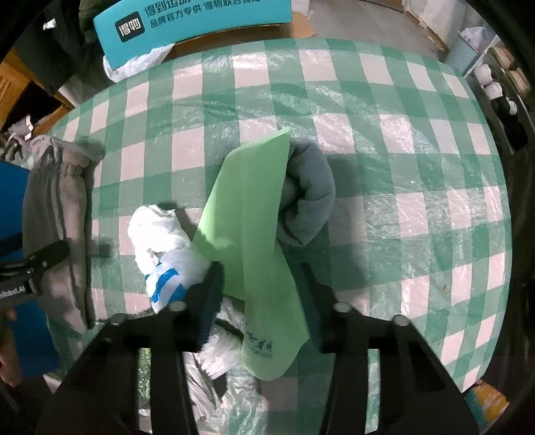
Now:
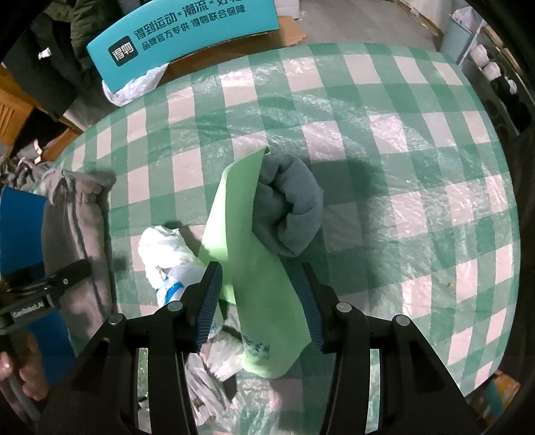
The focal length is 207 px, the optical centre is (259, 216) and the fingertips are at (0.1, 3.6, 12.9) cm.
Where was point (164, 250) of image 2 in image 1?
[158, 231]
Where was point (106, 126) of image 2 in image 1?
[104, 99]
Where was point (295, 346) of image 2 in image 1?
[294, 344]
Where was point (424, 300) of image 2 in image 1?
[421, 300]
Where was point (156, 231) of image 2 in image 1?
[151, 210]
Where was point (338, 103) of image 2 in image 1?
[350, 97]
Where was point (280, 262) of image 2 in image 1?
[282, 253]
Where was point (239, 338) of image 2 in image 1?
[233, 333]
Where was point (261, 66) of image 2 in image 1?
[277, 52]
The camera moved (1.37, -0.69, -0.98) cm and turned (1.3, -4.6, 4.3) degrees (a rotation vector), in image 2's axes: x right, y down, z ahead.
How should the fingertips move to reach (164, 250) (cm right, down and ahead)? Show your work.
Match in image 1: (158, 231)
Lens distortion: small
With the camera's turn undone = (158, 231) rotated by (-1.3, 4.6, -4.3) degrees = (179, 242)
Shift in x = 179 − 164 = 15 px
Pixels from centre = 179 − 259 = -80 px
Depth = (focal length × move right − pixels from centre × move ahead) ÷ shift = (207 × 1.37 − (-80) × (-0.98)) ÷ 15 = (283.59 − 78.4) ÷ 15 = 205.19 ÷ 15 = 13.7 cm
Right of the camera ≈ -6.8 cm
Down from the camera ≈ 2.4 cm
Offset = (right, down, depth) − fingertips = (-6.8, 2.4, 13.7) − (0.1, 3.6, 12.9) = (-6.9, -1.2, 0.8) cm
Between the fingers? no
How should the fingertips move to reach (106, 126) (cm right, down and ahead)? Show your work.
Match in image 1: (104, 99)
Lens distortion: too large to triangulate
Estimated depth ≈ 18.9 cm
Right of the camera ≈ -19.2 cm
Down from the camera ≈ -11.4 cm
Offset = (right, down, depth) − fingertips = (-19.2, -11.4, 18.9) − (0.1, 3.6, 12.9) = (-19.3, -15.0, 6.0) cm
Between the fingers? no
